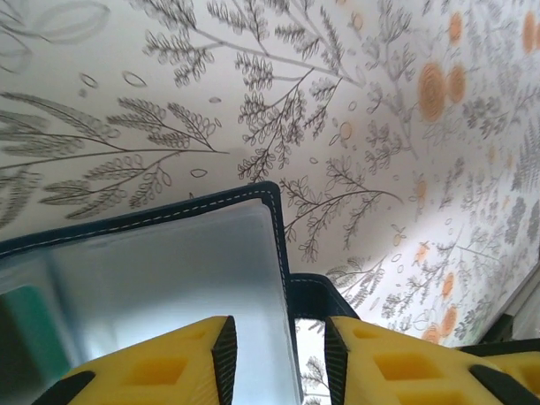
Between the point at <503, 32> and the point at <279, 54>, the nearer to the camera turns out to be the point at <279, 54>.
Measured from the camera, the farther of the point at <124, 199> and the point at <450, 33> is the point at <450, 33>.
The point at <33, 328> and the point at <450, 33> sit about 0.283 m from each other.
